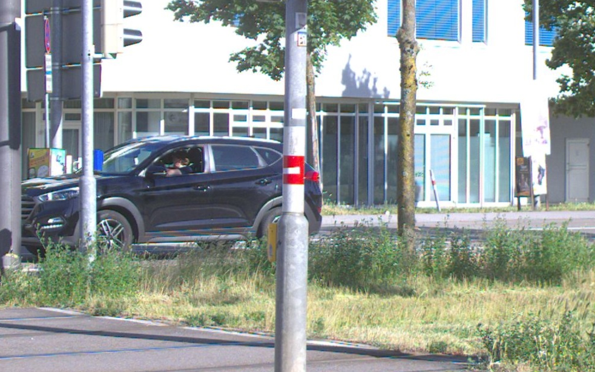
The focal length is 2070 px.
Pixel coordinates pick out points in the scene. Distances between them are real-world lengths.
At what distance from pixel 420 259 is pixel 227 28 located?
101 ft

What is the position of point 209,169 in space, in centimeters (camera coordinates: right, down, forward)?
(-116, -23, 2754)

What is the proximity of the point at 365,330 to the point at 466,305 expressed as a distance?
6.09 ft

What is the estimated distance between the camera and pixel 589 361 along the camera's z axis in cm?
1291

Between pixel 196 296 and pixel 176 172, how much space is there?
7.63 meters

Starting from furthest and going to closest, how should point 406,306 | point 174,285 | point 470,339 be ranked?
point 174,285 > point 406,306 > point 470,339

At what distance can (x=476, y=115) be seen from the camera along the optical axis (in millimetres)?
57632

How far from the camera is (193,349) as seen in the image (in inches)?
598

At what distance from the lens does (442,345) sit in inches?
574

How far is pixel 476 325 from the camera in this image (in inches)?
655

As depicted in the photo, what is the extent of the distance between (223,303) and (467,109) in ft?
152

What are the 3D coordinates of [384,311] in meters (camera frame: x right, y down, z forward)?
(0.74, 1.06, 17.67)

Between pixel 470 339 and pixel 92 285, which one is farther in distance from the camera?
pixel 92 285

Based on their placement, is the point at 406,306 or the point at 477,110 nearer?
the point at 406,306

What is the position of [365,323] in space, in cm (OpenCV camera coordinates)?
(53, 108, 1640)

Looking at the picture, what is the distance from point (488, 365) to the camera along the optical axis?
1359 cm

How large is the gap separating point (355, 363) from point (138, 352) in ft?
5.31

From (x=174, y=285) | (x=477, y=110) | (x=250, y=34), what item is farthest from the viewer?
(x=477, y=110)

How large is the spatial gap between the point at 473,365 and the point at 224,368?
5.41 ft

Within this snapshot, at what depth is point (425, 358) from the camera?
1414 centimetres

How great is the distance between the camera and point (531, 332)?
15897mm

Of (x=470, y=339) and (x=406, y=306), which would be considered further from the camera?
(x=406, y=306)

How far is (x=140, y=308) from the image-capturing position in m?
18.2
